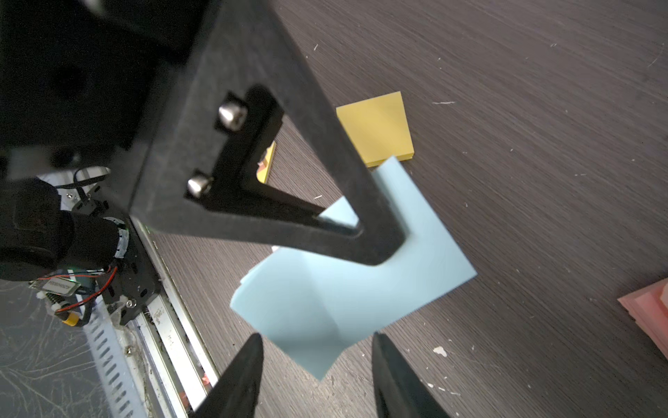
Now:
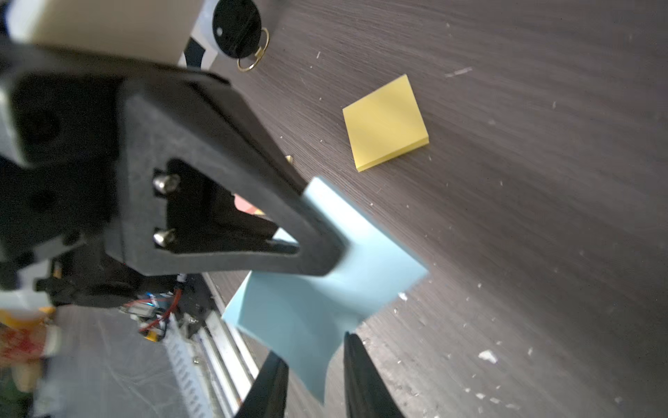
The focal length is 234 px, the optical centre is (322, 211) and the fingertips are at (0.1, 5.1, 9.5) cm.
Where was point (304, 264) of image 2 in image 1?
[360, 249]
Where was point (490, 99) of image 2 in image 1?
[466, 132]
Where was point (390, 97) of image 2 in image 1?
[384, 107]
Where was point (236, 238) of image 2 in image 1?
[276, 208]
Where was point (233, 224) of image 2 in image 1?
[261, 194]
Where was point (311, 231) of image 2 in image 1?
[381, 211]
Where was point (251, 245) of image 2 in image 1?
[297, 218]
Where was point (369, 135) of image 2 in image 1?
[365, 138]
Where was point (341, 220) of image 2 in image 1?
[408, 207]
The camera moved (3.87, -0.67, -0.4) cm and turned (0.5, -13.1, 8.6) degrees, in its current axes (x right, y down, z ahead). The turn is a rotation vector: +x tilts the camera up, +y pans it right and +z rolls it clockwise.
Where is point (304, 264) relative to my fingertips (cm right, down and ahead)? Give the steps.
Match in image 1: (360, 249)
Lens distortion: small
Corrected for the turn = (360, 249) rotated by (-0.5, 13.1, -8.6) degrees = (424, 243)
Shift in x = 424 - 304 = 120 px
Pixels from centre = 424 - 322 = 102 px
Depth = (focal length * move right - pixels from centre * move ahead) / shift = (234 * 3.87 - 102 * (-0.4)) / 120 = (905.58 - (-40.8)) / 120 = 946.38 / 120 = 7.9 cm
Right of the camera = (x - centre x) * depth / focal length = (304 - 322) * 7.9 / 234 = -0.6 cm
Down from the camera = (y - centre y) * depth / focal length = (264 - 211) * 7.9 / 234 = 1.8 cm
Offset = (right, down, depth) - fingertips = (-0.6, 1.8, 7.9) - (0.1, 5.1, 9.5) = (-0.7, -3.3, -1.6) cm
If I closed now, would that point be between the fingertips? no
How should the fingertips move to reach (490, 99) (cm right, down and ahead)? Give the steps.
Match in image 1: (466, 132)
Lens distortion: small
Corrected for the turn = (466, 132) rotated by (-0.5, 13.1, -8.6) degrees = (535, 91)
Shift in x = 535 - 490 = 45 px
Pixels from centre = 535 - 322 = 213 px
Depth = (focal length * move right - pixels from centre * move ahead) / shift = (234 * 3.87 - 213 * (-0.4)) / 45 = (905.58 - (-85.2)) / 45 = 990.78 / 45 = 22.0 cm
Right of the camera ≈ 15.9 cm
Down from the camera ≈ -9.9 cm
Offset = (right, down, depth) - fingertips = (15.9, -9.9, 22.0) - (0.1, 5.1, 9.5) = (15.8, -15.0, 12.5) cm
If I closed now, would that point be between the fingertips? no
